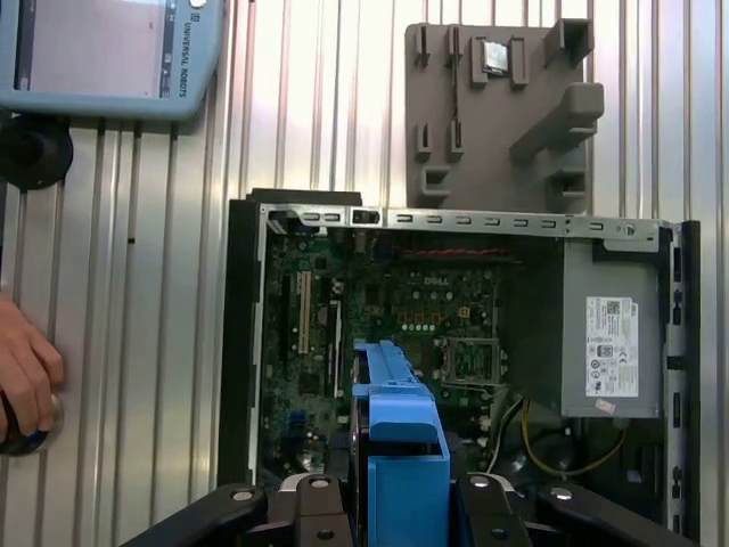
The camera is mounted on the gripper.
Prompt: The grey power supply seen at (609, 331) — depth?
Response: About 35.4 cm from the camera.

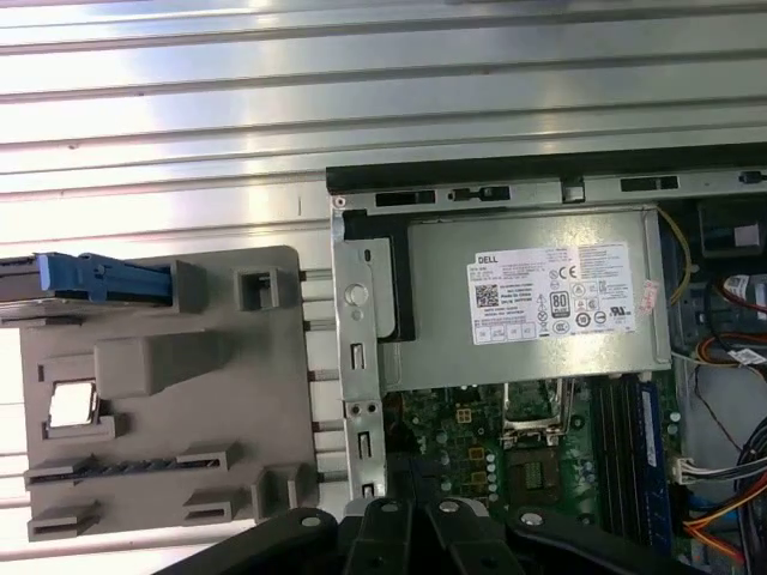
Prompt: The small square silver chip seen at (73, 405) — depth?
Response: About 35.3 cm from the camera.

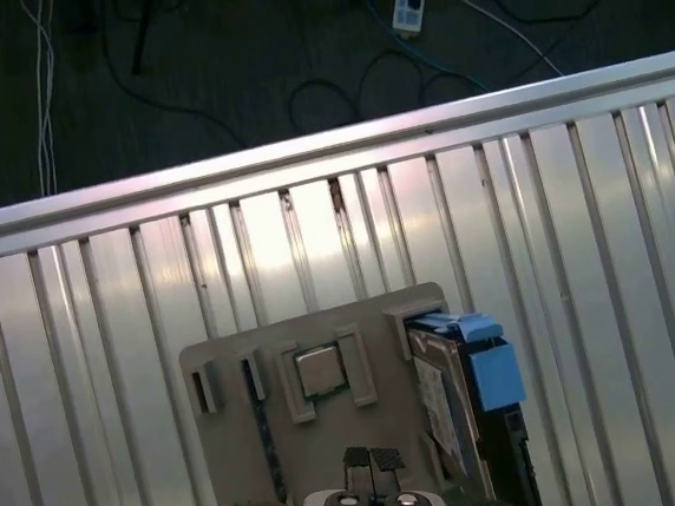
Prompt: The square processor chip seen at (318, 370) — depth?
Response: About 34.7 cm from the camera.

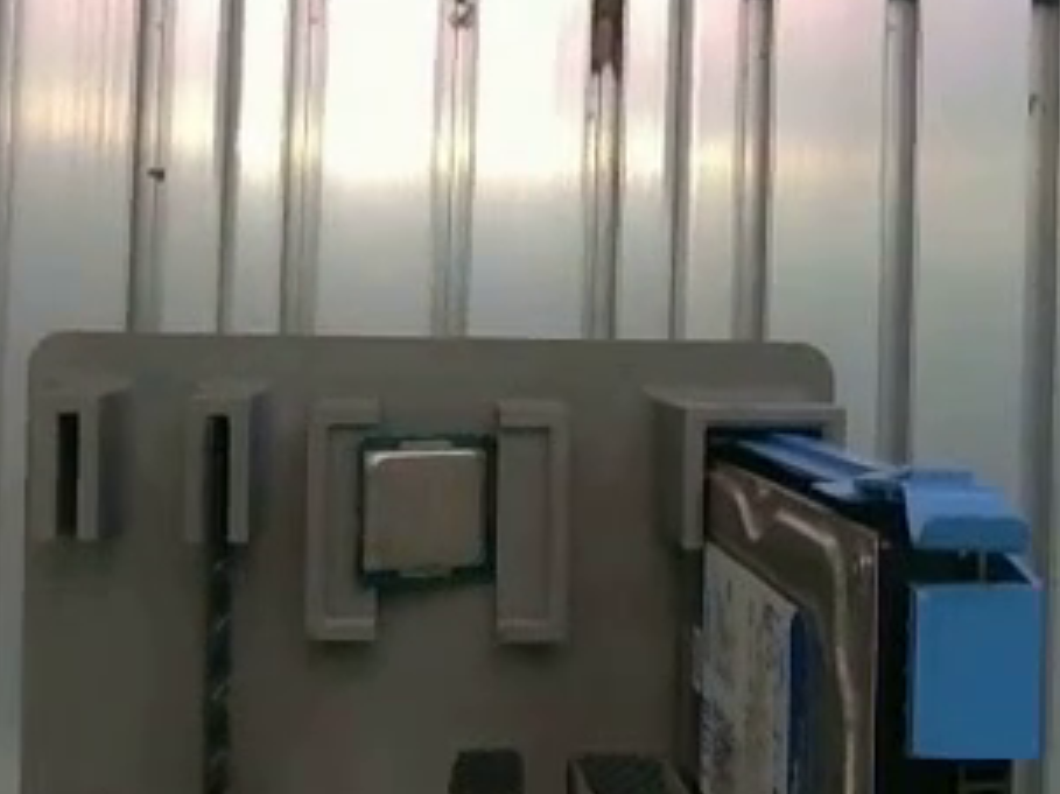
Prompt: The holder seen at (162, 641) — depth?
Response: About 35.3 cm from the camera.

